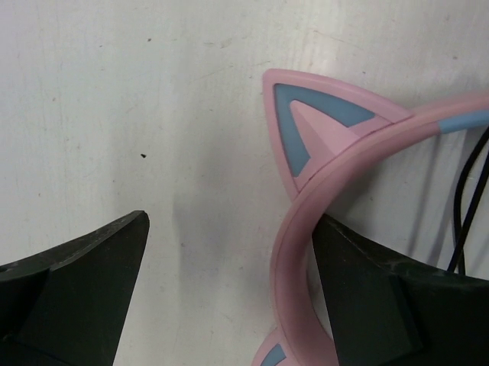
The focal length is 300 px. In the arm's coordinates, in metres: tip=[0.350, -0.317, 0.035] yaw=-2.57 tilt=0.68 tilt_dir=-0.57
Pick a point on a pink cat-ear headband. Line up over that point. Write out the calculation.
Pink cat-ear headband: at (331, 129)
Where the gripper would land: (238, 209)
Offset right in the picture ~ 0.047 m
Offset up in the picture ~ 0.047 m
Picture right, in the arm's axes = (cos(yaw), sin(yaw)) = (cos(-2.57), sin(-2.57)) = (-0.841, -0.541)
Picture up, in the arm's axes = (-sin(yaw), cos(yaw)) = (0.541, -0.841)
Move = offset right * picture right + offset up * picture up = 0.047 * (-0.841, -0.541) + 0.047 * (0.541, -0.841) = (-0.014, -0.065) m
New position = tip + move = (0.350, -0.317) + (-0.014, -0.065) = (0.336, -0.382) m
Distance to move = sqrt((-0.014)**2 + (-0.065)**2) = 0.066 m
Already lined up (within 0.02 m)? 0.066 >= 0.02, so no
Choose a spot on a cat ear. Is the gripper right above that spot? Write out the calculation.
Cat ear: at (318, 114)
Where the gripper would land: (238, 209)
Offset right in the picture ~ 0.042 m
Offset up in the picture ~ 0.052 m
Picture right, in the arm's axes = (cos(yaw), sin(yaw)) = (cos(-2.57), sin(-2.57)) = (-0.841, -0.541)
Picture up, in the arm's axes = (-sin(yaw), cos(yaw)) = (0.541, -0.841)
Move = offset right * picture right + offset up * picture up = 0.042 * (-0.841, -0.541) + 0.052 * (0.541, -0.841) = (-0.007, -0.066) m
New position = tip + move = (0.350, -0.317) + (-0.007, -0.066) = (0.343, -0.383) m
Distance to move = sqrt((-0.007)**2 + (-0.066)**2) = 0.066 m
Lined up (within 0.02 m)? 0.066 >= 0.02, so no
